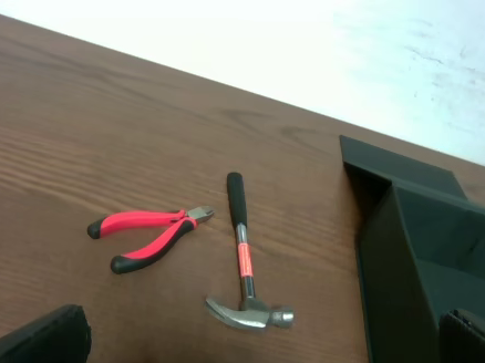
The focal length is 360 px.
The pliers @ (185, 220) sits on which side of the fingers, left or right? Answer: left
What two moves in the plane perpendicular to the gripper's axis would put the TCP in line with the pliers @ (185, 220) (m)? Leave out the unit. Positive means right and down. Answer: (-0.070, 0.083)
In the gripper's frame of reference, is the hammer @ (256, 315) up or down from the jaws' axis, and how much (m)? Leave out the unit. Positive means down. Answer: 0.122
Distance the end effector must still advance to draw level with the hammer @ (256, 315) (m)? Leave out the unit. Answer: 0.131
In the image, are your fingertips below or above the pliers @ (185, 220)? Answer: below
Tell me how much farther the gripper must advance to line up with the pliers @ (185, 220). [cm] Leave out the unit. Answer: 20.5
